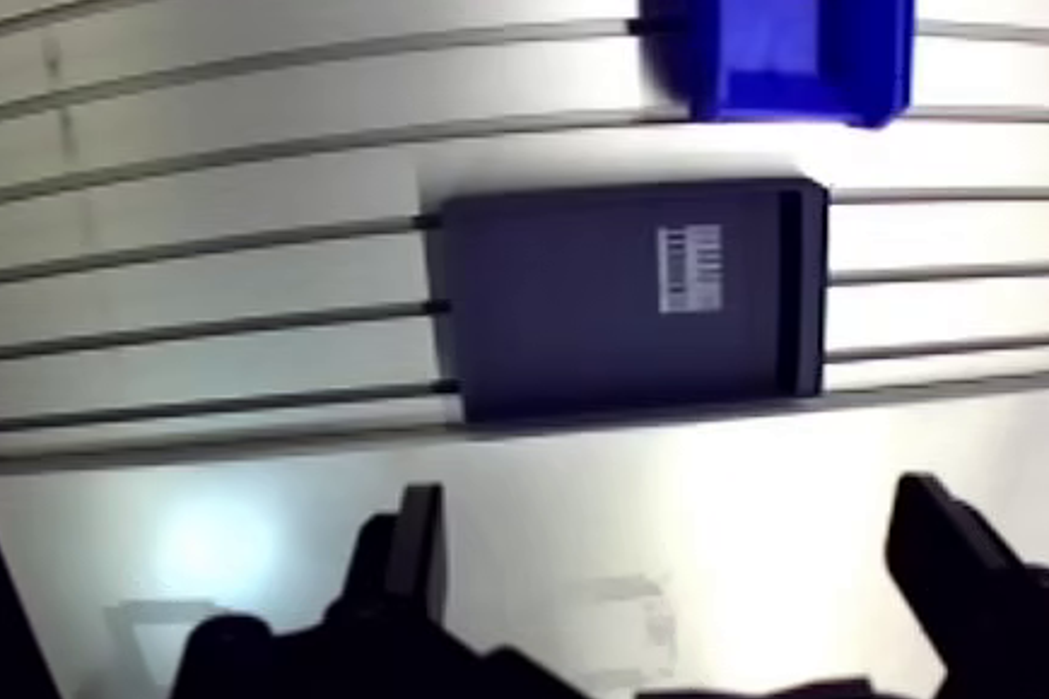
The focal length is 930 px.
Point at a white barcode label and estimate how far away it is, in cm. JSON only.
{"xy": [690, 266], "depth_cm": 51.2}
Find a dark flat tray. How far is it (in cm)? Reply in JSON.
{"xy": [553, 307], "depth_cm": 52.1}
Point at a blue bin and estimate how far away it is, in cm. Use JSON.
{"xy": [796, 95], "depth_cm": 45.9}
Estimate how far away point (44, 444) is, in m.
0.56
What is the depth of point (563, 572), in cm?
58.5
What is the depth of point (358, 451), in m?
0.55
